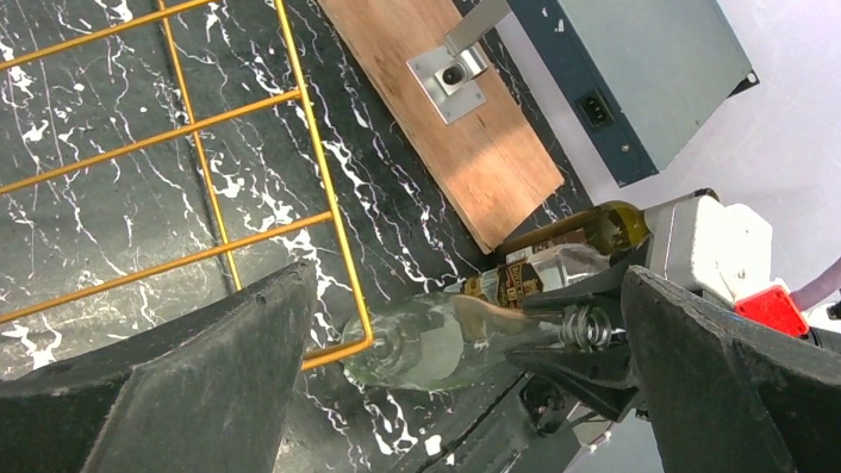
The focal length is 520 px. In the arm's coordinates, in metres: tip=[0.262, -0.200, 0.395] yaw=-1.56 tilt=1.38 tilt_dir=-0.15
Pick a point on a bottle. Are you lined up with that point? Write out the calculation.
Bottle: at (447, 334)
Where the gripper would land, going straight down: (168, 387)
Offset right in the image ≈ 0.147 m
Offset up in the image ≈ 0.035 m
Image right, in the arm's axes = (cos(yaw), sin(yaw)) = (cos(-1.56), sin(-1.56)) = (0.011, -1.000)
Image up, in the arm's axes = (-sin(yaw), cos(yaw)) = (1.000, 0.011)
Move = offset right * image right + offset up * image up = 0.147 * (0.011, -1.000) + 0.035 * (1.000, 0.011) = (0.037, -0.147) m
Goal = tip + move = (0.262, -0.200) + (0.037, -0.147) = (0.299, -0.347) m
Distance to move = sqrt(0.037^2 + (-0.147)^2) = 0.152 m
Lined up (within 0.02 m)? 0.152 >= 0.02, so no
